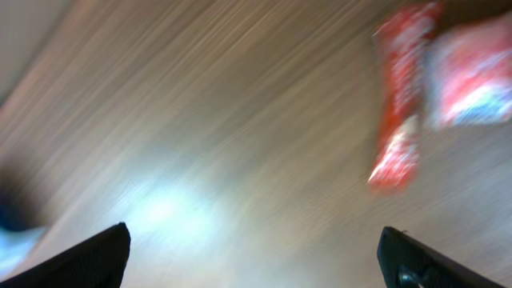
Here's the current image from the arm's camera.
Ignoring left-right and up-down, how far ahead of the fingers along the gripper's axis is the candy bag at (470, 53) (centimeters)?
14.6 cm
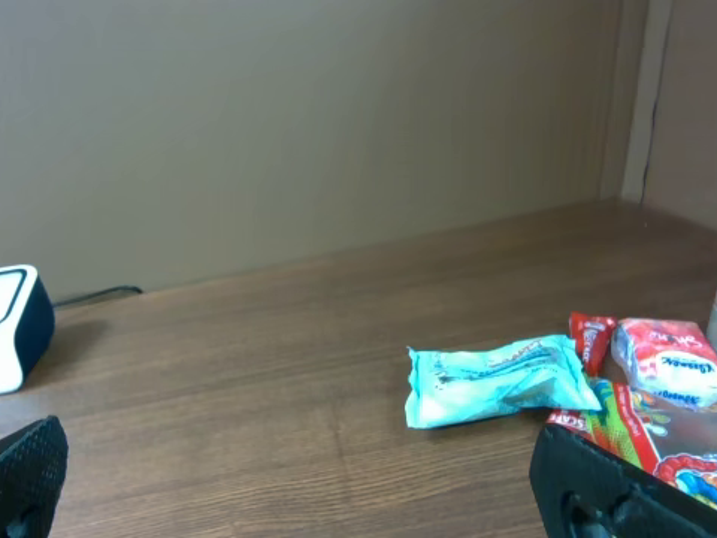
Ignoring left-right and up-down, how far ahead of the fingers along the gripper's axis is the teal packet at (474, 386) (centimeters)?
19.7 cm
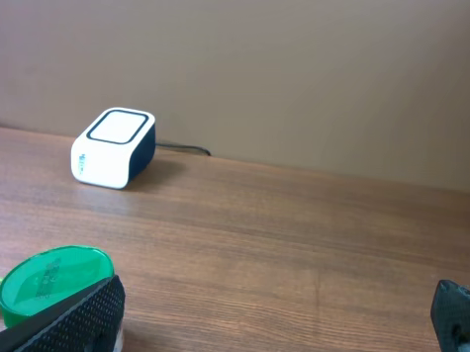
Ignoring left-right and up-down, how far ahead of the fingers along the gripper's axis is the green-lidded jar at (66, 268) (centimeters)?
10.2 cm
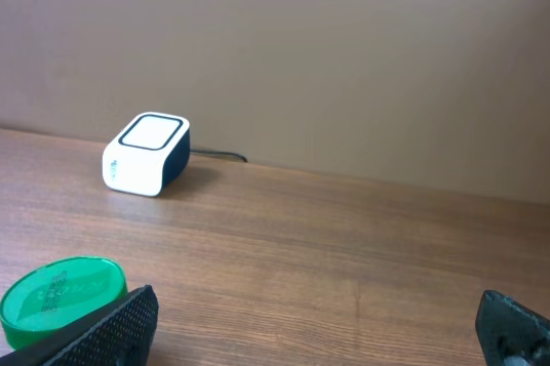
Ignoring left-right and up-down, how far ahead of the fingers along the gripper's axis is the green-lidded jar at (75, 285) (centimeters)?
9.4 cm
